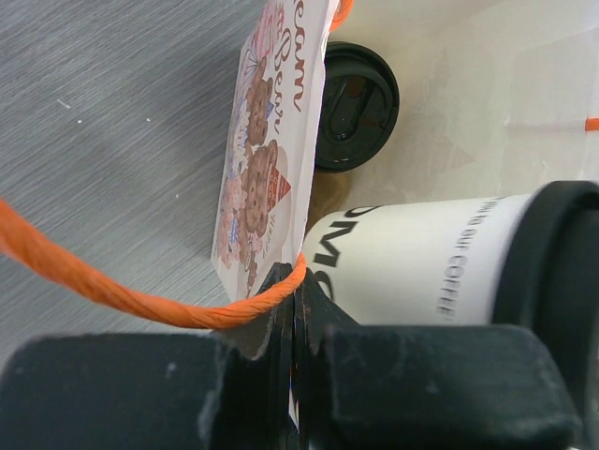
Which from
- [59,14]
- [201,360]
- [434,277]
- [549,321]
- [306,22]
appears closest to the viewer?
[201,360]

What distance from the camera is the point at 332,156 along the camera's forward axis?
0.835 ft

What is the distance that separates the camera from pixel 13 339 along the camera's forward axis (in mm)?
327

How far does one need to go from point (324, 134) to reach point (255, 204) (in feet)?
0.275

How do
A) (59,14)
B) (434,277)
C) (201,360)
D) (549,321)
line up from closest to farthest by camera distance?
(201,360) → (549,321) → (434,277) → (59,14)

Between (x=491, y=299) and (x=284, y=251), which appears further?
(x=284, y=251)

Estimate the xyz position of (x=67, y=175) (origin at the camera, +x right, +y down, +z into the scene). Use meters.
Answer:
(-0.204, -0.045, 0.319)

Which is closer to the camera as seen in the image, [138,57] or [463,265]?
[463,265]

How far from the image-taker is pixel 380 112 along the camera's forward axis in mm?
253

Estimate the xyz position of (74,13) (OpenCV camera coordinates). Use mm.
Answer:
(-188, -177, 302)

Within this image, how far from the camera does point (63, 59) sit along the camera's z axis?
11.98 inches

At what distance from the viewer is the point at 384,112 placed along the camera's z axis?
254mm

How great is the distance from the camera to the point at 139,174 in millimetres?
338

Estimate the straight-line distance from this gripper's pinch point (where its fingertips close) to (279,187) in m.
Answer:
0.036

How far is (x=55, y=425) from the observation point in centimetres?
2.9

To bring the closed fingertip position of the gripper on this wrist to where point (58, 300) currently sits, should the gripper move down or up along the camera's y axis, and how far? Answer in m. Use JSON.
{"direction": "down", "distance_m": 0.049}

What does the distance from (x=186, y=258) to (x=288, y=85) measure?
9.93 inches

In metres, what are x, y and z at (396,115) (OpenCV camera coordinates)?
(0.067, -0.078, 0.256)

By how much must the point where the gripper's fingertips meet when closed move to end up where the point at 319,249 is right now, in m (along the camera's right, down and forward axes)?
(0.012, -0.008, 0.024)

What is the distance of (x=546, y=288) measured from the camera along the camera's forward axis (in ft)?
0.294

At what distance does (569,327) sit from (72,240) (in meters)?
0.363

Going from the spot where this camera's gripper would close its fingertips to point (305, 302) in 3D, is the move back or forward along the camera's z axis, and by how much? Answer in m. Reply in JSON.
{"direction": "back", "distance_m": 0.050}

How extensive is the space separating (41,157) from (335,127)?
25.3cm

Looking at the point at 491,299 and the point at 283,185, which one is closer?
the point at 491,299

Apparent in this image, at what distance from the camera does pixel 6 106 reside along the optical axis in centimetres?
29.7

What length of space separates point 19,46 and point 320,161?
0.865 ft

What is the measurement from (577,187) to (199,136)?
0.312 metres
